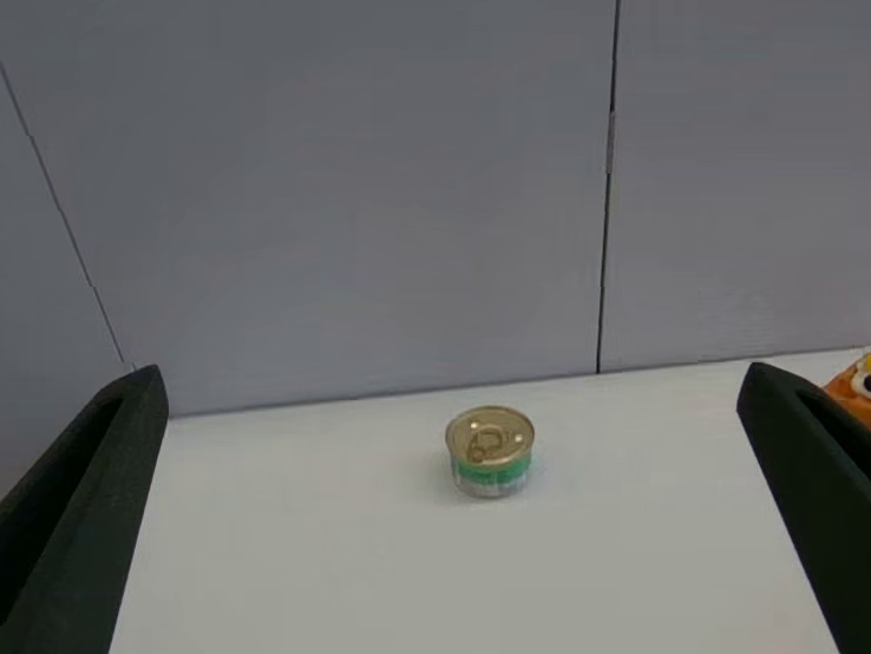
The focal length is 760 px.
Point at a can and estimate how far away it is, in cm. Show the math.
Location: (492, 435)
Edges: (489, 406), (489, 497)
Apparent size = 497 - 406 = 91 px
True size ≈ 7.0 cm
Distance from the camera = focal length * true size / apparent size = 760 * 7.0 / 91 = 58.5 cm
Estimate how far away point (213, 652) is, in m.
0.486
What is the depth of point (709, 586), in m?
0.480
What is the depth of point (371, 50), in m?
0.497
